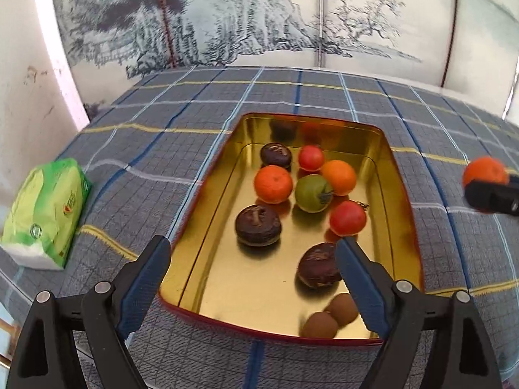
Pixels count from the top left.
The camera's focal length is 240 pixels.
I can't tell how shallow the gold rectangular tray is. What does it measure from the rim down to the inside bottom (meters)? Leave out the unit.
0.044
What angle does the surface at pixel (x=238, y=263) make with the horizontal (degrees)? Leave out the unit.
1
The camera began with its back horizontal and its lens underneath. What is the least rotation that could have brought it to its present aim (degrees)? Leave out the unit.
43
